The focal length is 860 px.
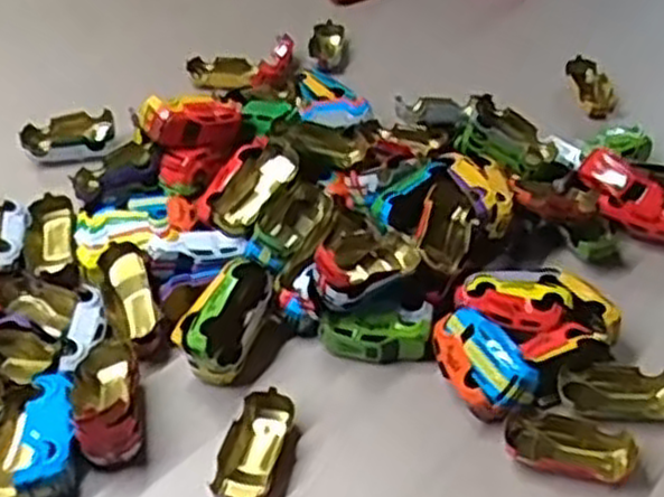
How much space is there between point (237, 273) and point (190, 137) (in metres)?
0.128

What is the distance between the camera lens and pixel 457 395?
1.498ft

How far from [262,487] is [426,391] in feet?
0.340

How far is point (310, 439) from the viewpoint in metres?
0.453

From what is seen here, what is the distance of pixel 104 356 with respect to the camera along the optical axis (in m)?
0.474

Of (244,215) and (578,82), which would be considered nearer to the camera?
(244,215)

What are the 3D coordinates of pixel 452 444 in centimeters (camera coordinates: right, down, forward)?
(6.3, 10.2, 44.5)

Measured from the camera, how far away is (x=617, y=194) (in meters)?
0.531

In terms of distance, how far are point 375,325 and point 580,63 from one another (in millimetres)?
315

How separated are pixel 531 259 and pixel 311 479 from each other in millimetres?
211

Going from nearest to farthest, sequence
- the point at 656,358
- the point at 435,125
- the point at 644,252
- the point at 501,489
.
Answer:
the point at 501,489 → the point at 656,358 → the point at 644,252 → the point at 435,125

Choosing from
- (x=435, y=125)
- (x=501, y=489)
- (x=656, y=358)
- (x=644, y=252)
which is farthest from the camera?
(x=435, y=125)

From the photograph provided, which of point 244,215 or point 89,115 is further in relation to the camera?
point 89,115

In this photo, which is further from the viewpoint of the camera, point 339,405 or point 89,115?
point 89,115

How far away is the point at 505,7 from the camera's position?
774mm

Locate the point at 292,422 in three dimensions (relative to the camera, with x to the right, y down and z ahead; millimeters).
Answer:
(-20, 92, 461)

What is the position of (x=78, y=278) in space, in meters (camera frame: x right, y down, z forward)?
(-0.152, 0.018, 0.533)

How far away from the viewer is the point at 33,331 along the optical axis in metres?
0.492

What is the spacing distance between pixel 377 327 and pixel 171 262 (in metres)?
0.132

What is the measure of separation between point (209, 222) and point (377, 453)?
7.12 inches

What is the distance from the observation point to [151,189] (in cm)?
57.8

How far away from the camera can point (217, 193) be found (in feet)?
1.785

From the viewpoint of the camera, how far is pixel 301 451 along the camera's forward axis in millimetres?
447
